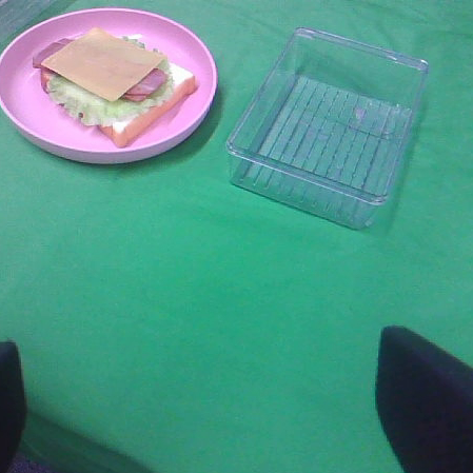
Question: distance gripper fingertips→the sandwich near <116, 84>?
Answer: 0.401 meters.

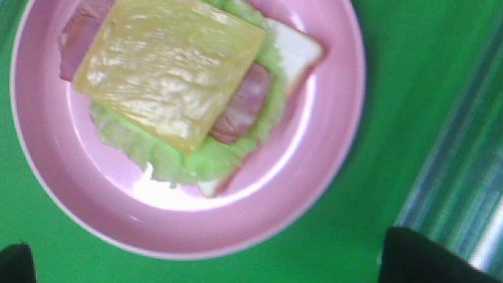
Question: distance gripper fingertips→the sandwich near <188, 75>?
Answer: 0.176 meters.

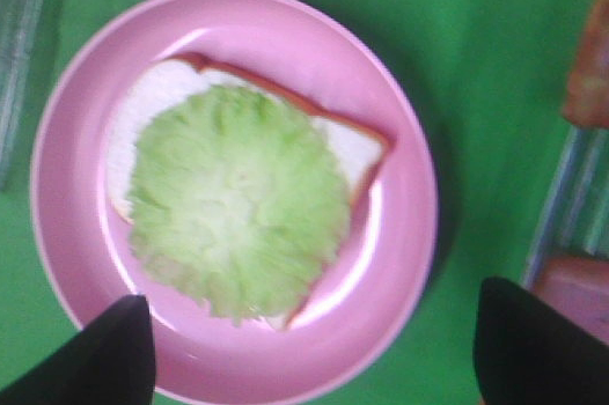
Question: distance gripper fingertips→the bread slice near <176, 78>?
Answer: 0.189 meters.

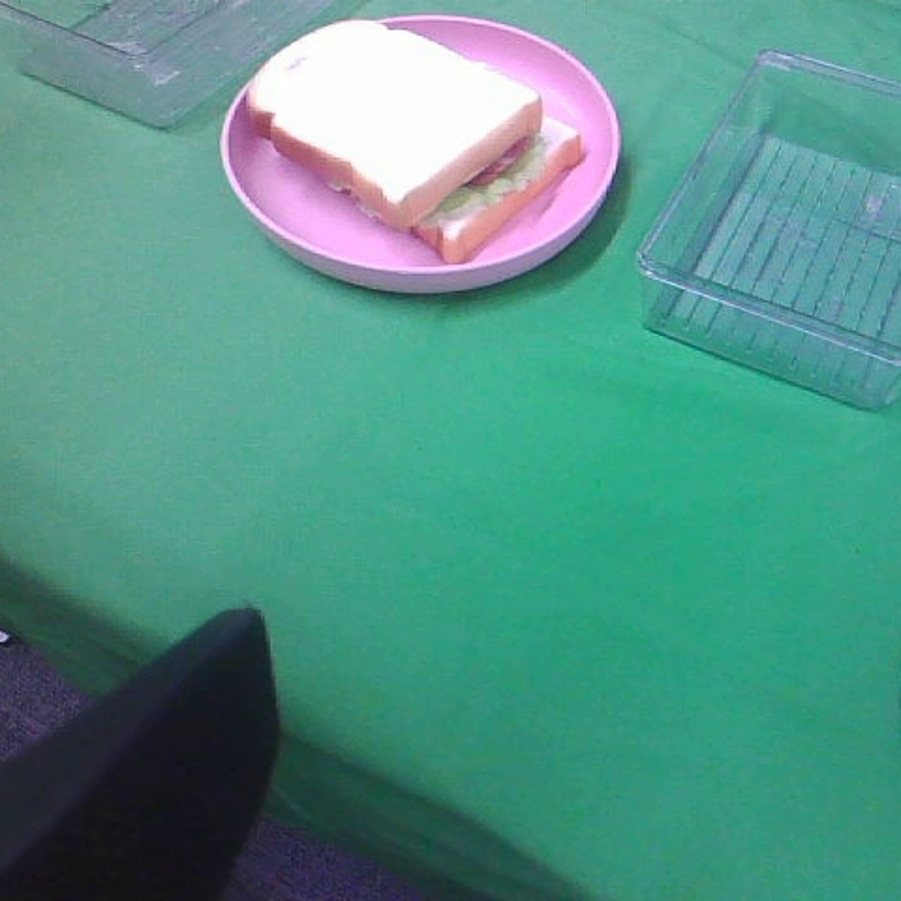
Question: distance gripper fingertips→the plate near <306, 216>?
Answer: 0.412 meters.

